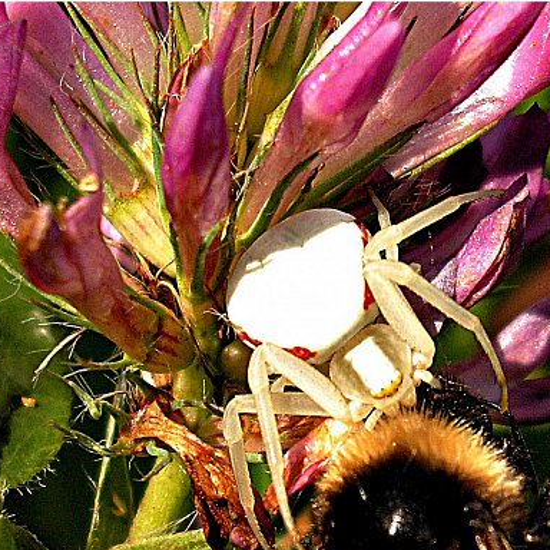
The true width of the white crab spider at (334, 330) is 1 cm.
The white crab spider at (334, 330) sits 7 cm from the camera.
